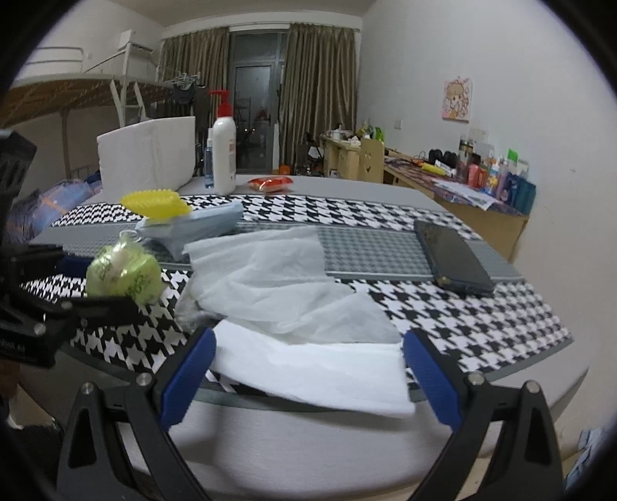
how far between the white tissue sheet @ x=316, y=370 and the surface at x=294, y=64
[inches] 158 in.
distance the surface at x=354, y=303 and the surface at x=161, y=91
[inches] 131 in.
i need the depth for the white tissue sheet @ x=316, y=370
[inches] 5 in.
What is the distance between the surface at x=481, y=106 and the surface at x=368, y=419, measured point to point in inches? 59 in.
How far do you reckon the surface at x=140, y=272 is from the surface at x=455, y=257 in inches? 12 in.
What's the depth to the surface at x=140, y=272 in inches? 4 in.
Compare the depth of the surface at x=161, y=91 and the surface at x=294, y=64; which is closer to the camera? The surface at x=161, y=91.
